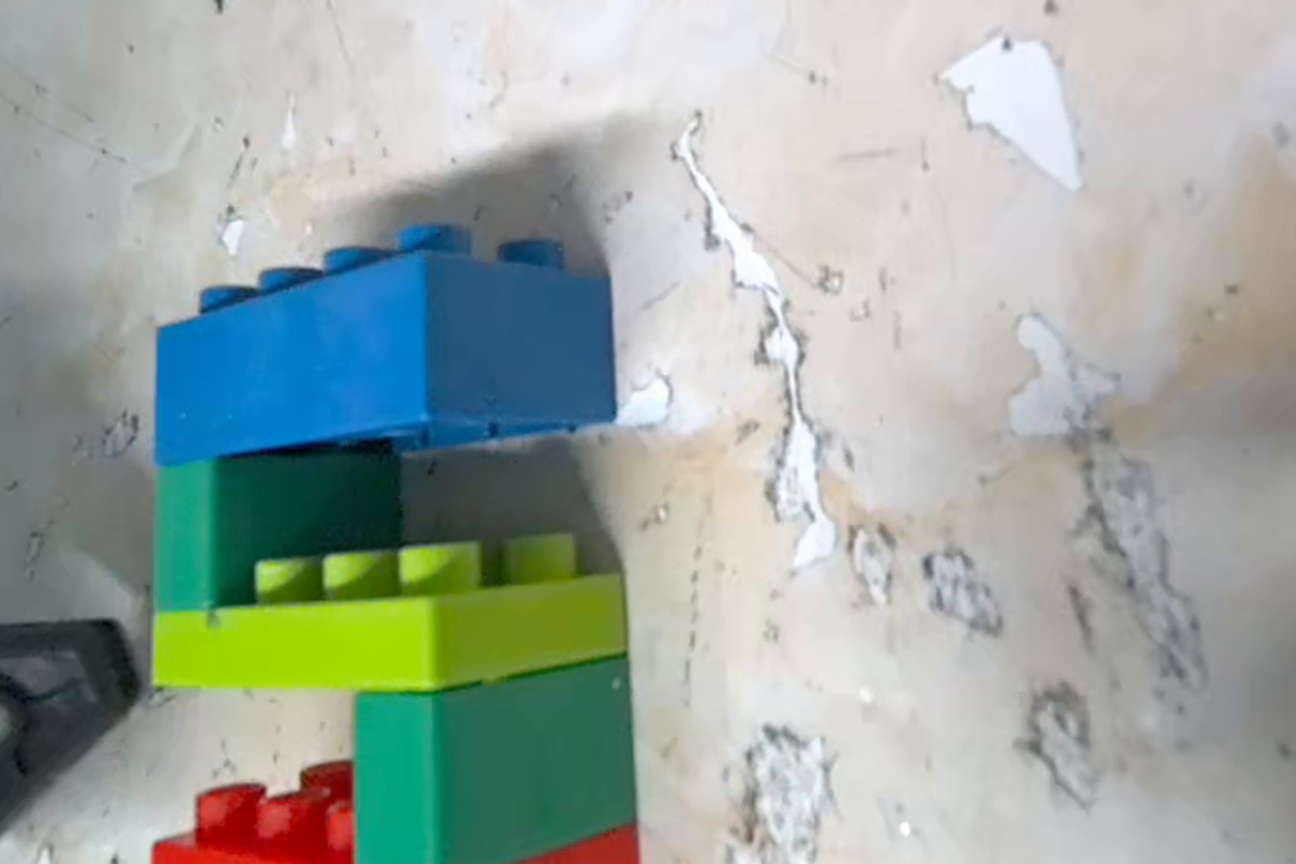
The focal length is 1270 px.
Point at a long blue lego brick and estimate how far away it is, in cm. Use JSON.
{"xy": [421, 349], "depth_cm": 14.6}
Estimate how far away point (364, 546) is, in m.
0.186
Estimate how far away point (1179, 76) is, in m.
0.127
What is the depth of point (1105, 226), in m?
0.130
